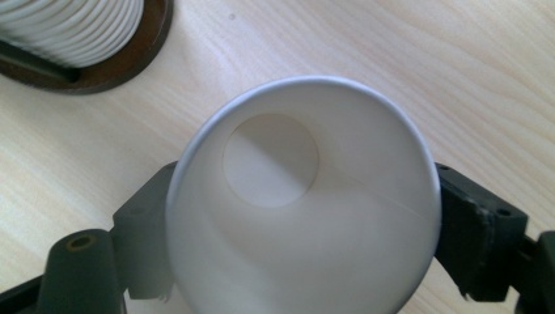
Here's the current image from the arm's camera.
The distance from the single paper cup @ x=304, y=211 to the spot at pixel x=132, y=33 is 5.0 inches.
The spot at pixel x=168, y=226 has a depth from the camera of 2.4 inches.
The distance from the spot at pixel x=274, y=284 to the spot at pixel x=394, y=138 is 2.1 inches.
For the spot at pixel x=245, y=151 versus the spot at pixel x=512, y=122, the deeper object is the spot at pixel x=512, y=122.
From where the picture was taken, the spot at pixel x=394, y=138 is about 3.1 inches away.
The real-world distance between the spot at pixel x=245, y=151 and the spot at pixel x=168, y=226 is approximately 2.9 inches.
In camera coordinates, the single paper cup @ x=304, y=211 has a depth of 4.6 inches.
